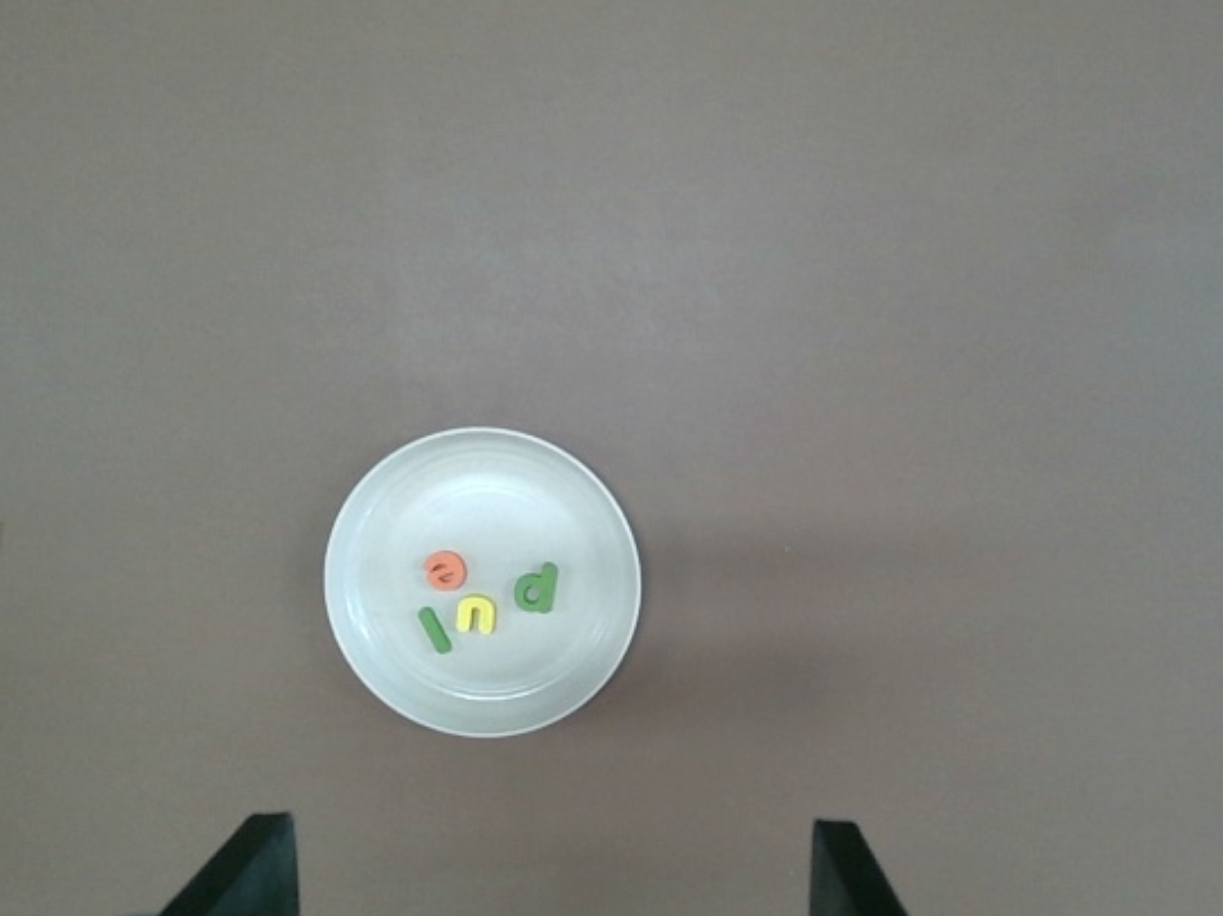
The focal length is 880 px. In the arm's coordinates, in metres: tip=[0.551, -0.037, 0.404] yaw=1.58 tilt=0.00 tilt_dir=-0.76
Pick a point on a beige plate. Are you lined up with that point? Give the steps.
Beige plate: at (484, 687)
Going straight down, the gripper lands at: (597, 540)
Offset right in the picture ~ -0.075 m
Offset up in the picture ~ -0.095 m
Picture right, in the arm's axes = (cos(yaw), sin(yaw)) = (cos(1.58), sin(1.58)) = (-0.009, 1.000)
Picture up, in the arm's axes = (-sin(yaw), cos(yaw)) = (-1.000, -0.009)
Move = offset right * picture right + offset up * picture up = -0.075 * (-0.009, 1.000) + (-0.095) * (-1.000, -0.009) = (0.096, -0.074) m
Goal = tip + move = (0.551, -0.037) + (0.096, -0.074) = (0.647, -0.111) m
Distance to move = sqrt(0.096**2 + (-0.074)**2) = 0.121 m
Lined up (within 0.02 m)? 0.121 >= 0.02, so no
